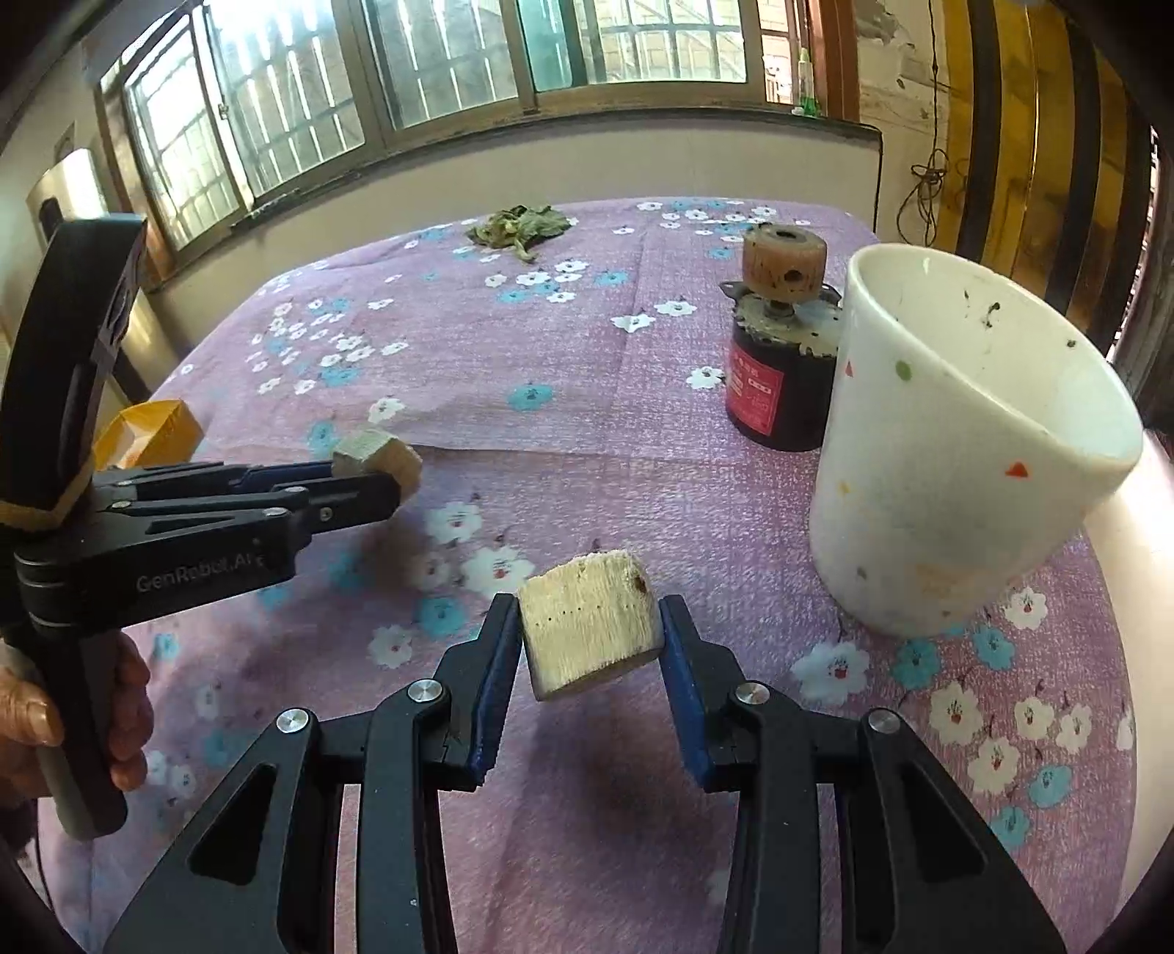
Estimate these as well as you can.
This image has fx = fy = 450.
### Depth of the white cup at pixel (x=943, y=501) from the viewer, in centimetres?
7.7 cm.

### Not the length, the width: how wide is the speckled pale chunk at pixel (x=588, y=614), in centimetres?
Maybe 3.3 cm.

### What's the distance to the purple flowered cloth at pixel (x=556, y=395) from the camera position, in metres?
It's roughly 0.233 m from the lens.

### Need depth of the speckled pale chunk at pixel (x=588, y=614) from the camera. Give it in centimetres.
That's 10.2 cm.

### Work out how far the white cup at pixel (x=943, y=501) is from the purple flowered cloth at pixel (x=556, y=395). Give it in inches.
7.5 in or so.

